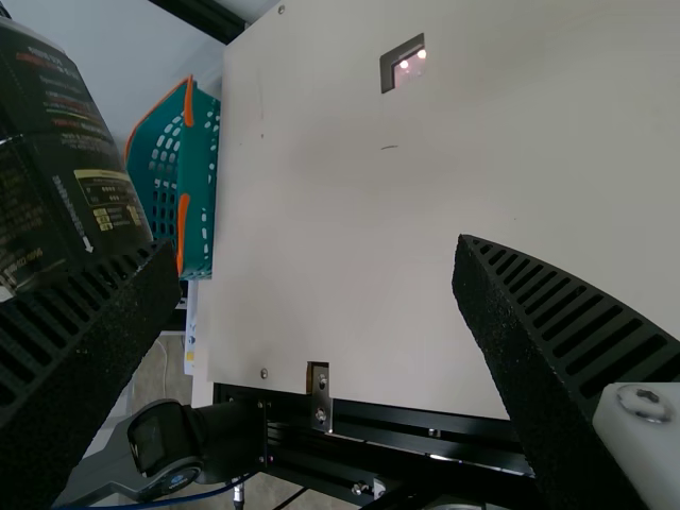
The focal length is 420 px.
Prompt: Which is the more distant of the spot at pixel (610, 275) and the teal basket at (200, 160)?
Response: the teal basket at (200, 160)

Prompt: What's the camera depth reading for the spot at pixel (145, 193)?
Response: approximately 914 millimeters

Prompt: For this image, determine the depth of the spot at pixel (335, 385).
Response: approximately 489 millimeters

